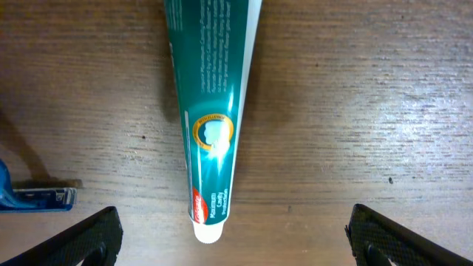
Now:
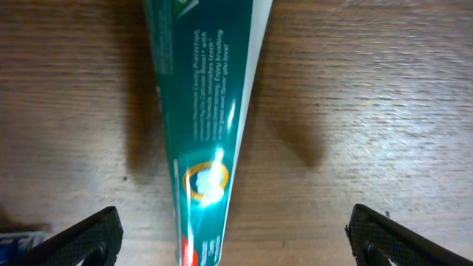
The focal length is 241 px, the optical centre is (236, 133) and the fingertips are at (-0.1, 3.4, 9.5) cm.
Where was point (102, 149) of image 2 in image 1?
[123, 109]
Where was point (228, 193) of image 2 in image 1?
[234, 147]
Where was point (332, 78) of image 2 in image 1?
[331, 38]
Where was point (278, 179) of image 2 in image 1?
[281, 140]
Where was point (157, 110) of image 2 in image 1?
[171, 66]
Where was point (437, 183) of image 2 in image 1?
[440, 149]
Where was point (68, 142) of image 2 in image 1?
[95, 102]
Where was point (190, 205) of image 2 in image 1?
[199, 155]
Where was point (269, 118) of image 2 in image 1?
[271, 79]
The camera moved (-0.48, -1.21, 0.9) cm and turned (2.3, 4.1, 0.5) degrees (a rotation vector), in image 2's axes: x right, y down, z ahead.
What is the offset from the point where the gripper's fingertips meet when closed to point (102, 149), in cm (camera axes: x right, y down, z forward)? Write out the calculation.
In image 1: (123, 109)
Lens distortion: small
Without the rotation = (123, 109) rotated by (-2.3, -4.1, -0.5) degrees = (101, 119)
Shift in y = 119 - 149 = -30 px
Pixels from centre = 119 - 133 = -14 px
Depth = (focal length × move down - pixels from centre × move ahead) / shift = (241 × (-1.21) - (-14) × 0.9) / (-30) = (-291.61 - (-12.6)) / (-30) = -279.01 / (-30) = 9.3 cm
Right of the camera = (x - centre x) × depth / focal length = (102 - 236) × 9.3 / 241 = -5.2 cm
Down from the camera = (y - centre y) × depth / focal length = (149 - 133) × 9.3 / 241 = 0.6 cm
Offset = (right, down, depth) - fingertips = (-5.2, 0.6, 9.3) - (-0.1, 3.4, 9.5) = (-5.1, -2.8, -0.2) cm
If I closed now, would that point be between the fingertips? no
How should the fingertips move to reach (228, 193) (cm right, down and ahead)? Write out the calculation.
In image 1: (234, 147)
Lens distortion: small
Without the rotation = (234, 147) rotated by (-2.3, -4.1, -0.5) degrees = (217, 157)
Shift in y = 157 - 193 = -36 px
Pixels from centre = 157 - 133 = 24 px
Depth = (focal length × move down - pixels from centre × move ahead) / shift = (241 × (-1.21) - 24 × 0.9) / (-36) = (-291.61 - 21.6) / (-36) = -313.21 / (-36) = 8.7 cm
Right of the camera = (x - centre x) × depth / focal length = (228 - 236) × 8.7 / 241 = -0.3 cm
Down from the camera = (y - centre y) × depth / focal length = (193 - 133) × 8.7 / 241 = 2.2 cm
Offset = (right, down, depth) - fingertips = (-0.3, 2.2, 8.7) - (-0.1, 3.4, 9.5) = (-0.2, -1.2, -0.8) cm
If I closed now, would that point be between the fingertips? maybe
